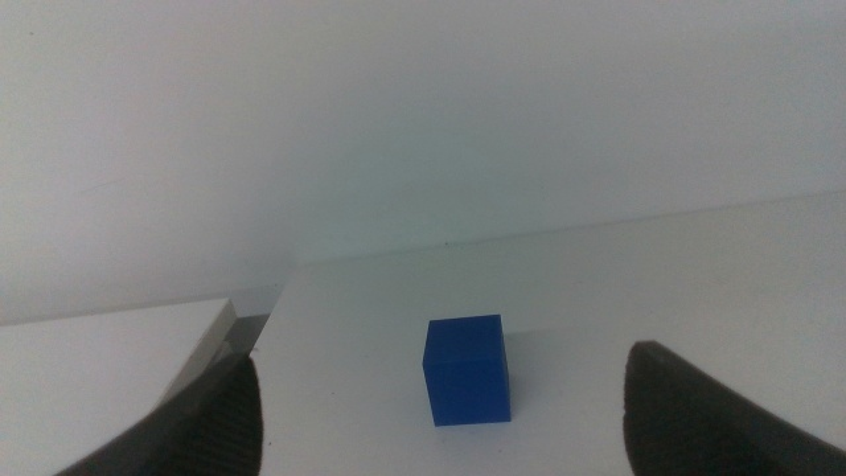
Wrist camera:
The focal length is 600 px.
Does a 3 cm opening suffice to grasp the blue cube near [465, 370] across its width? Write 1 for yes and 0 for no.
0
